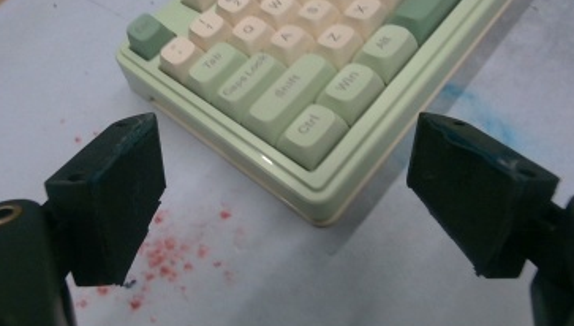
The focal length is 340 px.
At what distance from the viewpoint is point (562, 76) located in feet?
0.473

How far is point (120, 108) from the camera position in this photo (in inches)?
7.71

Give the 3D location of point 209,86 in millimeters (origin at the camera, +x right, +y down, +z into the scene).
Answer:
(-33, -33, 145)

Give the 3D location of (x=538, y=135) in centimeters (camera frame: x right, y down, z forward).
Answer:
(9.5, -1.1, 13.5)

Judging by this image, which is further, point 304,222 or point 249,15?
point 249,15

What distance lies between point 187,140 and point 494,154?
0.135 metres

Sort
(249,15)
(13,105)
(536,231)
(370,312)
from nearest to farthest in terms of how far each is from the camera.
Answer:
(536,231) < (370,312) < (249,15) < (13,105)

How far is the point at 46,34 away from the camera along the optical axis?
10.20 inches

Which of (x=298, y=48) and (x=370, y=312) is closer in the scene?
(x=370, y=312)

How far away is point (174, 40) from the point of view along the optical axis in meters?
0.156

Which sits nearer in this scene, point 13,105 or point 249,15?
point 249,15

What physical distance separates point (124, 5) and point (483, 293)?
28.3cm

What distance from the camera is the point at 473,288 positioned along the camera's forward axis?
115 millimetres

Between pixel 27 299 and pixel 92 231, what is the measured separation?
0.021 m

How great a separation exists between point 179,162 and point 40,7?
0.790 feet

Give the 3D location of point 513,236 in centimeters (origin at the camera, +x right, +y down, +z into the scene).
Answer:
(4.8, 1.6, 7.6)

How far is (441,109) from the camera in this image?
149 millimetres

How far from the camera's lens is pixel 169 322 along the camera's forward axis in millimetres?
130

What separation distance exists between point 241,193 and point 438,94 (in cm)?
9.7

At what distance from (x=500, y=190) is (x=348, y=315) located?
0.068 m

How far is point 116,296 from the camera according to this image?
0.139 m

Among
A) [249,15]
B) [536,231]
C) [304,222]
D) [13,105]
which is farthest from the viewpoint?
[13,105]

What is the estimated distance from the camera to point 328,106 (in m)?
0.130
